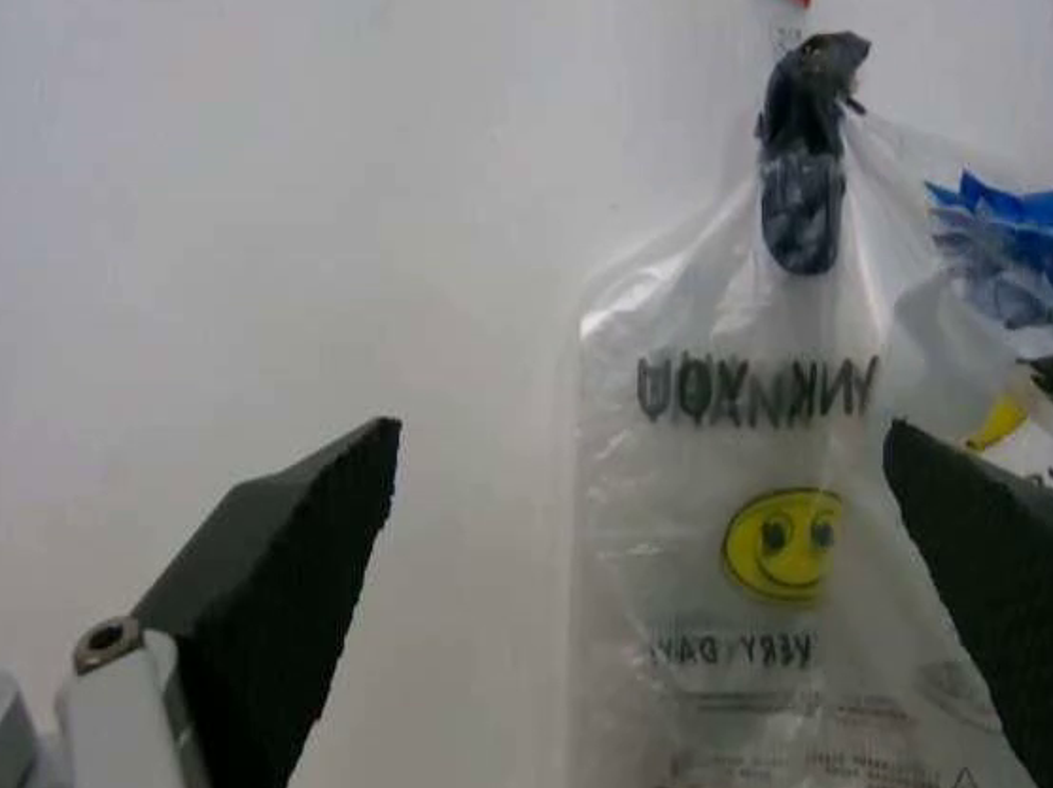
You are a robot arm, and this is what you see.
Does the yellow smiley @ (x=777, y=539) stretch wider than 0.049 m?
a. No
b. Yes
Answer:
b.
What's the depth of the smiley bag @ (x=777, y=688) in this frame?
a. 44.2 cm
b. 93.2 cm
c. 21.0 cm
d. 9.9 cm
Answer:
a.
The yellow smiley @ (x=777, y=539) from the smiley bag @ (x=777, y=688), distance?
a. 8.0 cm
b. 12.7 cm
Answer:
a.
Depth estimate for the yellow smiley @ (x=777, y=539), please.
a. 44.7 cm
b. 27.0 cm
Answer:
a.
